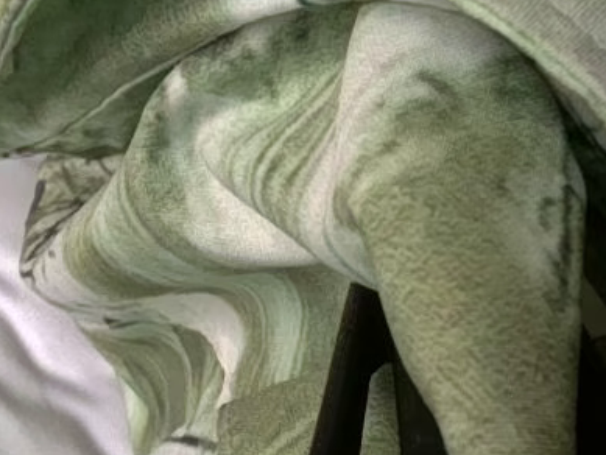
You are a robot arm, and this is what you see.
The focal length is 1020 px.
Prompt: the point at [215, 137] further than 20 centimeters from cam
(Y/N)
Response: N

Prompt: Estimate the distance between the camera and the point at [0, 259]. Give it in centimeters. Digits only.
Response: 44.1

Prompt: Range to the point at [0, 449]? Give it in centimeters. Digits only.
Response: 38.4

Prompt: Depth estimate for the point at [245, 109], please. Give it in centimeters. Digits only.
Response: 12.0

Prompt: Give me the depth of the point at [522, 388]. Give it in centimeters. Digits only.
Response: 7.7

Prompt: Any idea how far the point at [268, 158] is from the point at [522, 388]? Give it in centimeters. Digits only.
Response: 4.9

